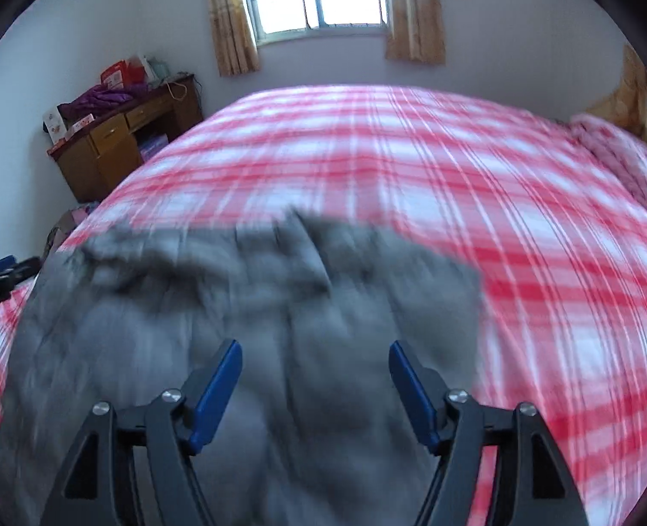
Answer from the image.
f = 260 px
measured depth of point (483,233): 0.239 m
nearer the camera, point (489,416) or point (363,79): point (489,416)
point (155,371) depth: 0.139 m
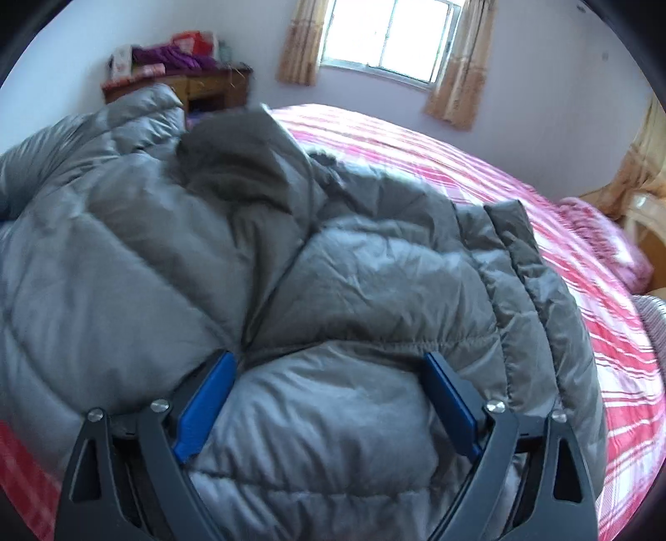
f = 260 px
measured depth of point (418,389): 0.098 m
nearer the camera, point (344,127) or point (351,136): point (351,136)
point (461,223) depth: 0.170 m
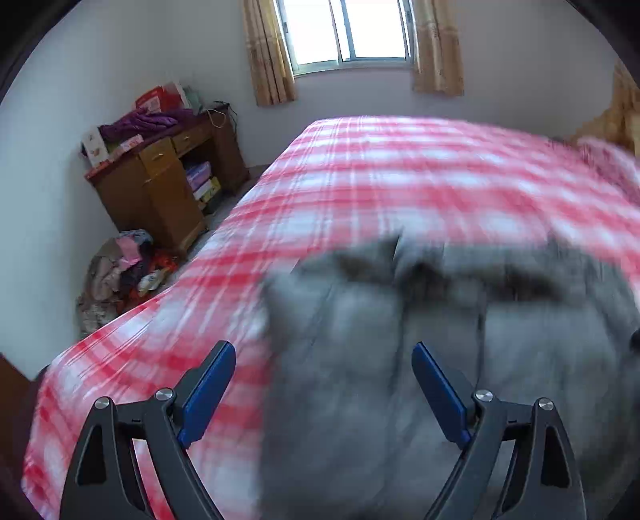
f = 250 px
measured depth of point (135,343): 0.252 m
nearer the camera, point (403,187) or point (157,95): point (403,187)
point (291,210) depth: 0.394 m
